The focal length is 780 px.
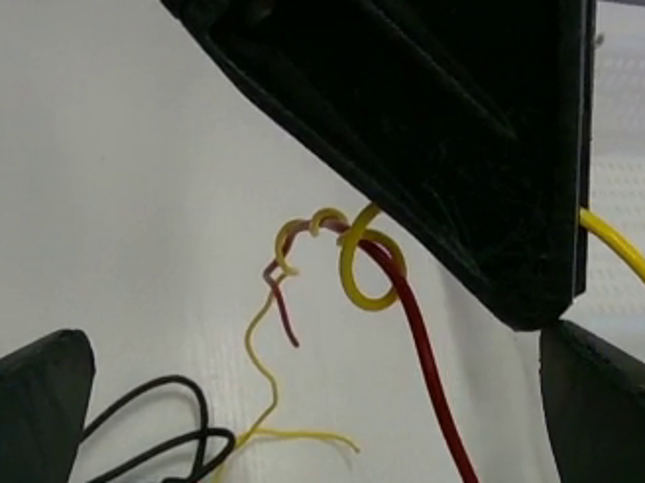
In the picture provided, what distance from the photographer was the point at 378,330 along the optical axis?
0.540 m

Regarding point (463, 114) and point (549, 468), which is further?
point (549, 468)

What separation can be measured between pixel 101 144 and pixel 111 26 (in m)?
0.128

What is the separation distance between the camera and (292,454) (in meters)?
0.480

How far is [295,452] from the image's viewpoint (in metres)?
0.481

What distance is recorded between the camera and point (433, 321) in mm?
554

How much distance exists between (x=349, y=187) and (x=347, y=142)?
473 millimetres

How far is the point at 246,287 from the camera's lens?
0.539m

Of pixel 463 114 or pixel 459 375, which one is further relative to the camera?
pixel 459 375

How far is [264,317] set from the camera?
1.735ft

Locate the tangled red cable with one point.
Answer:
(445,413)

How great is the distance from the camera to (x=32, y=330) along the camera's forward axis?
1.611 ft

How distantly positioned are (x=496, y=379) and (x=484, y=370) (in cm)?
1.0

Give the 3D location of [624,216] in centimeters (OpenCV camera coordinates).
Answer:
(25.2, -2.0, 64.2)

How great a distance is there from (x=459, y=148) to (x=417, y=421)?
404 millimetres

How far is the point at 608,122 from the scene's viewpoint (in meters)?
0.664

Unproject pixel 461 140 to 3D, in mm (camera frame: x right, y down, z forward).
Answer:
(23, -17, 130)

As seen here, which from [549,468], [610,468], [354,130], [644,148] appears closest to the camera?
[610,468]
